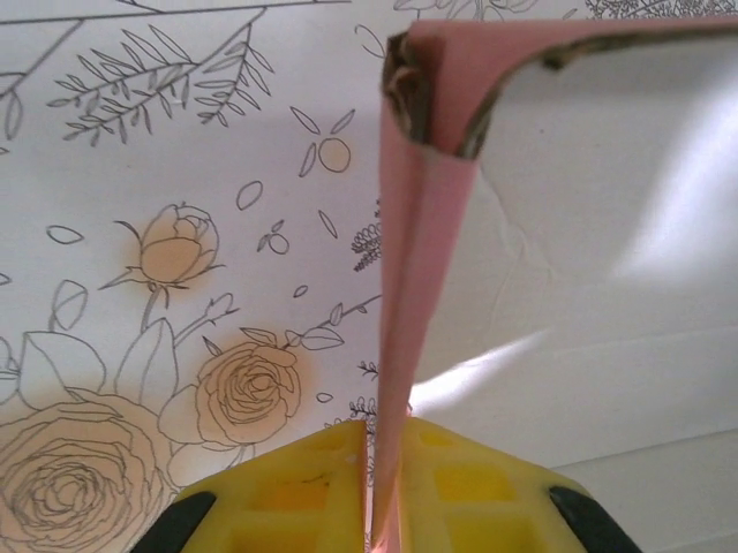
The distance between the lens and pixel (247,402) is 4.4 inches.
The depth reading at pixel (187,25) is 4.0 inches.
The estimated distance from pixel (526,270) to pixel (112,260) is 4.1 inches.
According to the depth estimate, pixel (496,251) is 4.8 inches from the camera.
